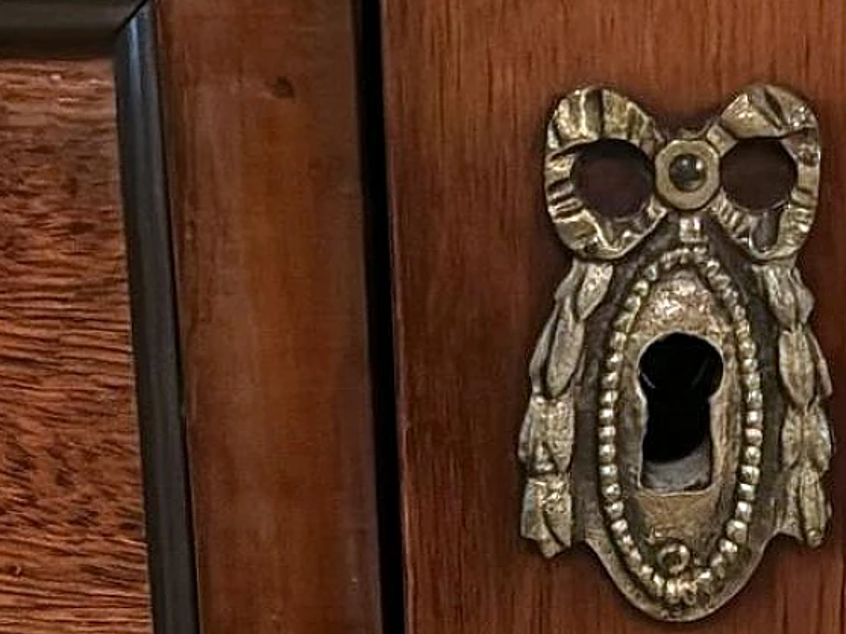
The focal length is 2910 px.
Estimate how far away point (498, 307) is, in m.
0.30
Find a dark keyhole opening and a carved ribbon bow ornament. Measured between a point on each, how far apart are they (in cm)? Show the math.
Dark keyhole opening: pixel (678, 411), depth ≈ 31.4 cm
Carved ribbon bow ornament: pixel (679, 355), depth ≈ 31.3 cm
Gap across the image ≈ 0.6 cm
Depth gap = 31.4 − 31.3 = 0.1 cm
Straight-line distance = √(gap across the image² + depth gap²) = √(0.6² + 0.1²) = 0.6 cm
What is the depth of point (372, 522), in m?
0.31
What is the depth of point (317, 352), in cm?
30.5
